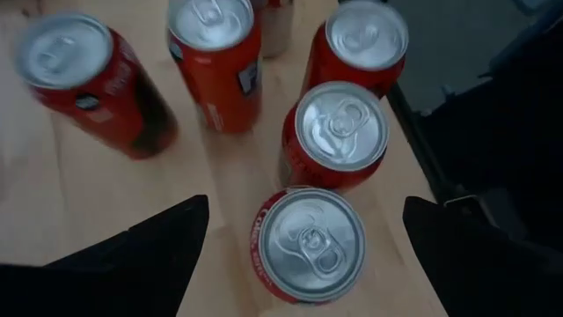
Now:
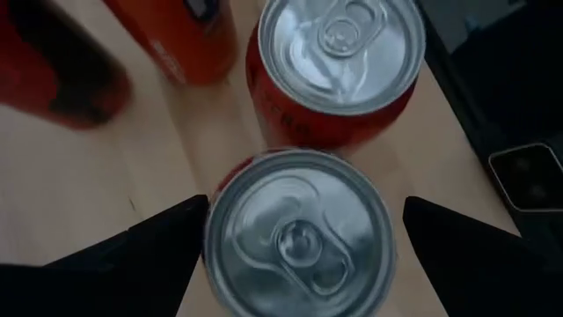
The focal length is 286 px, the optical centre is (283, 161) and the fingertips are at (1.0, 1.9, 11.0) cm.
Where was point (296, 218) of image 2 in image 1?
[311, 226]
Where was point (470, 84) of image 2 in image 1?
[432, 145]
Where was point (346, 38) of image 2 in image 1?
[345, 126]
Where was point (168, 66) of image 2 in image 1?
[213, 120]
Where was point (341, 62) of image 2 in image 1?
[342, 140]
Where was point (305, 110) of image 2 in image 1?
[319, 166]
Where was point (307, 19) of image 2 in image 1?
[323, 113]
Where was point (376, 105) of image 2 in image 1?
[360, 166]
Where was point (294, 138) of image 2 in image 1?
[309, 180]
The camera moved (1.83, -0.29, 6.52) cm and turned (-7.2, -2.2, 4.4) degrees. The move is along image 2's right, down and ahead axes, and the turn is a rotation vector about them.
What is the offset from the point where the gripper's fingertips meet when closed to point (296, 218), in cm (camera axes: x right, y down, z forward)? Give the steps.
Match in image 1: (311, 226)
Lens distortion: small
Without the rotation = (311, 226) rotated by (7.2, 2.2, -4.4) degrees = (325, 187)
Parallax in y = 187 - 218 = -31 px
Pixels from centre = 187 - 161 = 26 px
Depth = (focal length * move down - pixels from centre * move ahead) / parallax = (286 * (-0.29) - 26 * 6.52) / (-31) = (-82.94 - 169.52) / (-31) = -252.46 / (-31) = 8.1 cm
Right of the camera = (x - centre x) * depth / focal length = (296 - 283) * 8.1 / 286 = 0.4 cm
Down from the camera = (y - centre y) * depth / focal length = (218 - 161) * 8.1 / 286 = 1.6 cm
From the fingertips = (right, down, depth) - fingertips = (0.4, 1.6, 8.1) - (1.0, 1.9, 11.0) = (-0.6, -0.3, -2.9) cm
Would closing now pinch that exact spot? maybe
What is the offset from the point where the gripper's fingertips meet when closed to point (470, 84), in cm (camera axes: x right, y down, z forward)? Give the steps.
Match in image 1: (432, 145)
Lens distortion: small
Without the rotation = (432, 145) rotated by (7.2, 2.2, -4.4) degrees = (446, 95)
Parallax in x = 446 - 470 = -24 px
Pixels from centre = 446 - 283 = 163 px
Depth = (focal length * move right - pixels from centre * move ahead) / parallax = (286 * 1.83 - 163 * 6.52) / (-24) = (523.38 - 1062.76) / (-24) = -539.38 / (-24) = 22.5 cm
Right of the camera ≈ 14.9 cm
Down from the camera ≈ -6.1 cm
From the fingertips = (right, down, depth) - fingertips = (14.9, -6.1, 22.5) - (1.0, 1.9, 11.0) = (13.9, -8.0, 11.5) cm
Would closing now pinch that exact spot? no
